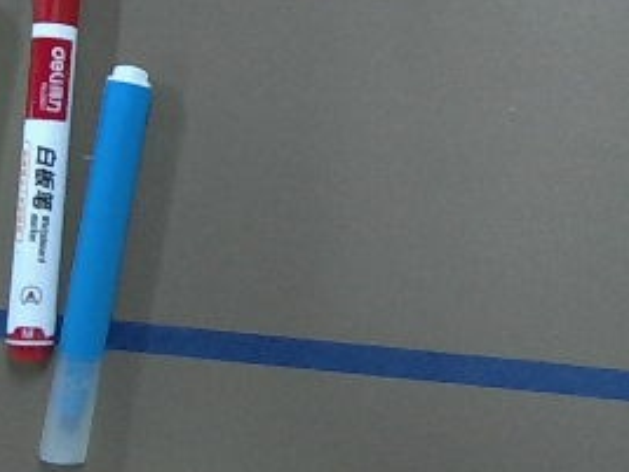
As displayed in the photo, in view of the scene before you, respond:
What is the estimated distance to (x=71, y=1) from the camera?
364 millimetres

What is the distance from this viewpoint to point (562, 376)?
1.179 feet

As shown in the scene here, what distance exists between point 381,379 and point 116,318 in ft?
0.302

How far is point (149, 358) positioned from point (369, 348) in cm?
7.5

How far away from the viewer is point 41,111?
0.362 m

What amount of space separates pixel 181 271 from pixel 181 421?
50 millimetres

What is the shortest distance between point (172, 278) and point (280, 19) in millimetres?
95

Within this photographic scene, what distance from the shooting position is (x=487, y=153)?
0.362 metres

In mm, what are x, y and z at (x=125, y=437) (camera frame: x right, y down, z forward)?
(-63, 67, 373)

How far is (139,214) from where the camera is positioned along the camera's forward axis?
0.374m

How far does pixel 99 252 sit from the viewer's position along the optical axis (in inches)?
14.32

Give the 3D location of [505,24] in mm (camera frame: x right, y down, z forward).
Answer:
(65, -72, 361)

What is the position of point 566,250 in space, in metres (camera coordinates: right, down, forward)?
(0.084, 0.005, 0.359)

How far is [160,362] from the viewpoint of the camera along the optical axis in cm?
37.3

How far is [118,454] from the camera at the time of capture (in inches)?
14.71

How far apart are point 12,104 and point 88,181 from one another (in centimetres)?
3.8

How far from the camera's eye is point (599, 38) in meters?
0.358

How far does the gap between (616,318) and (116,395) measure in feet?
0.556
